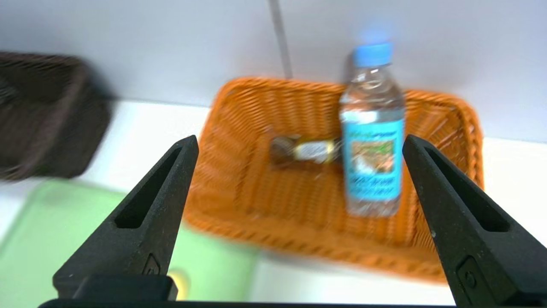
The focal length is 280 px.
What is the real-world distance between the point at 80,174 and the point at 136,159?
9.3cm

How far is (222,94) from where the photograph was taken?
353 millimetres

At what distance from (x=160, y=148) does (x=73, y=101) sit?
0.131 meters

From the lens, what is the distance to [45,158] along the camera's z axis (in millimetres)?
354

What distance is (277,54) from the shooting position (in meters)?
0.325

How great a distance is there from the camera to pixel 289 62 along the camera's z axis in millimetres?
332

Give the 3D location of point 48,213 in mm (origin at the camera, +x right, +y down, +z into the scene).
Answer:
(-353, 89, 426)

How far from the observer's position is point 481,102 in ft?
1.050

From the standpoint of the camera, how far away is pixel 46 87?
487 millimetres

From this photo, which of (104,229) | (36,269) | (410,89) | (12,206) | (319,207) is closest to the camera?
(104,229)

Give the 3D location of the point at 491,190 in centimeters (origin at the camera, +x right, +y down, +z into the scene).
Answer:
(26.6, 4.2, 33.9)

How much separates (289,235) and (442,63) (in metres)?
0.234

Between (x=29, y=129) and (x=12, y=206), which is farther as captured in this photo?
(x=29, y=129)

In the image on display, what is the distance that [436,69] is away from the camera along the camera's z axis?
29.1cm

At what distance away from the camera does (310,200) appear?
0.364 m

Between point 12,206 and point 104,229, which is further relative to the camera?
point 12,206

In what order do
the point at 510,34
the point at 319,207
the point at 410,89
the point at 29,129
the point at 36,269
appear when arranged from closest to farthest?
1. the point at 510,34
2. the point at 410,89
3. the point at 319,207
4. the point at 36,269
5. the point at 29,129

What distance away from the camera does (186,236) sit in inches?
14.63

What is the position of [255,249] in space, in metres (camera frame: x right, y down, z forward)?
(-0.025, 0.119, 0.350)

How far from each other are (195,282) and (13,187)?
376 millimetres

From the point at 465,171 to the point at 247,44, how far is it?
27.4 centimetres

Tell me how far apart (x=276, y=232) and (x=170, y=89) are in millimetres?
304
